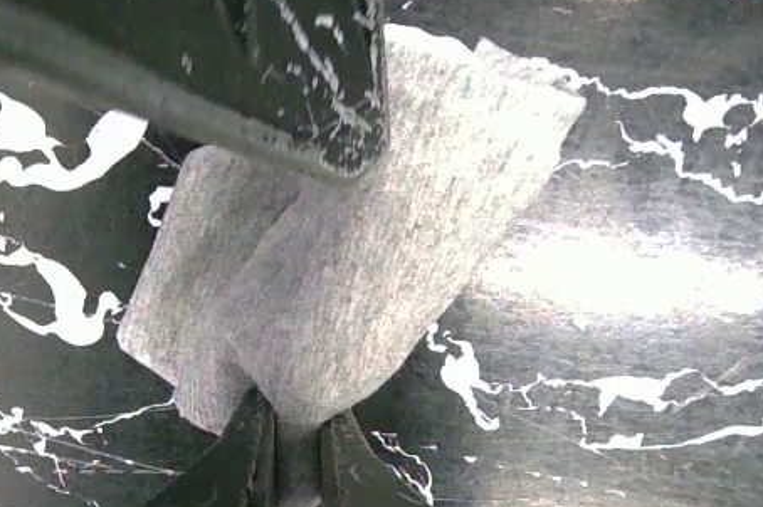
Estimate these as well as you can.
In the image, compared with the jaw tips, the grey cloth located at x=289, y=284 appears higher.
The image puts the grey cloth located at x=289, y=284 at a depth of 12.5 centimetres.
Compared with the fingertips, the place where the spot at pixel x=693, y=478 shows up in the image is lower.
